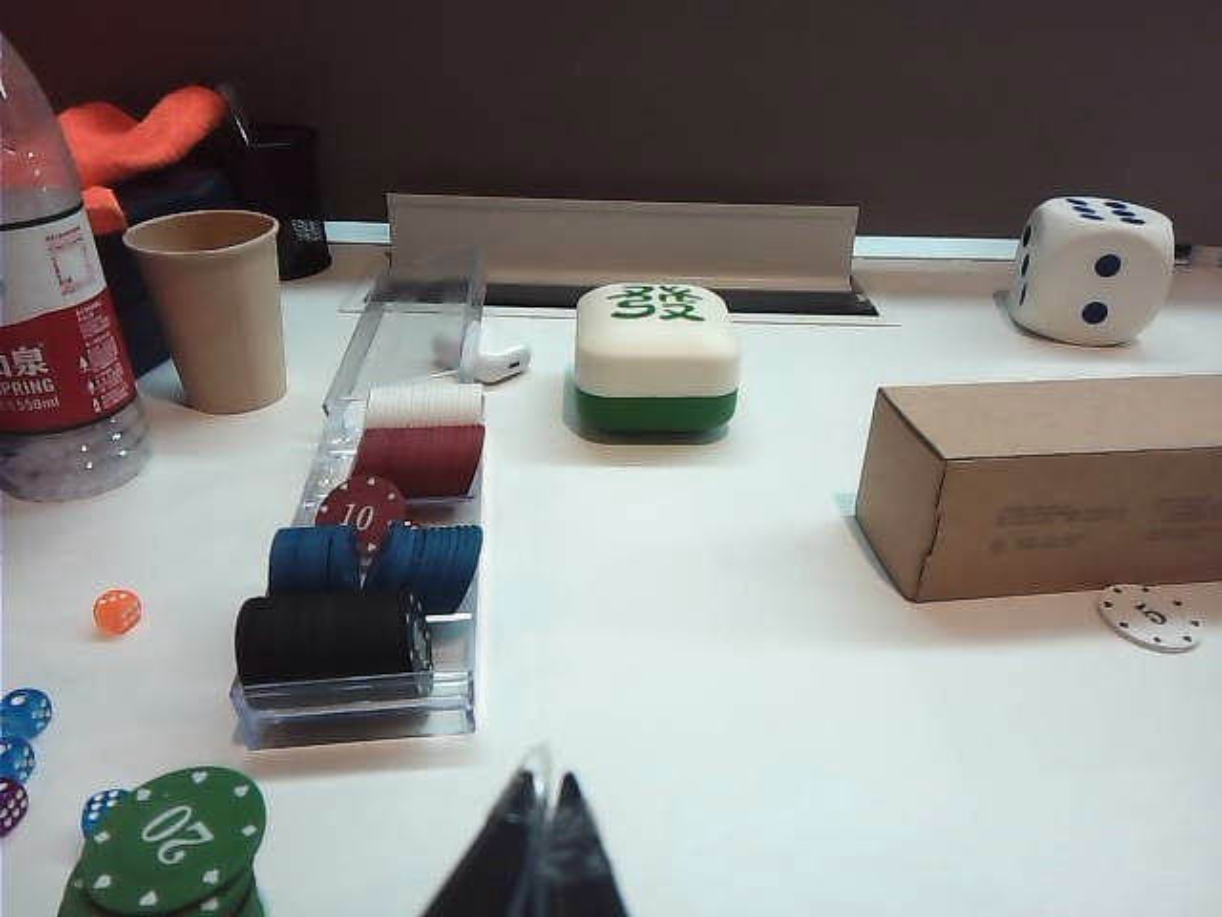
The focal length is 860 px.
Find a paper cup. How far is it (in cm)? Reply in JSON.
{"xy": [205, 262], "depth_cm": 43.1}
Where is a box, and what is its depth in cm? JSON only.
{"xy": [1003, 488], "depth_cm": 33.3}
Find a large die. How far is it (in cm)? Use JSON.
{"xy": [1096, 256], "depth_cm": 56.5}
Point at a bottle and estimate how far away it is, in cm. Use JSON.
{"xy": [73, 440], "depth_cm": 39.2}
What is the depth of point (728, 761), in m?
0.28
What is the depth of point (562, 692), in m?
0.31
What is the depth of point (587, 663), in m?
0.32
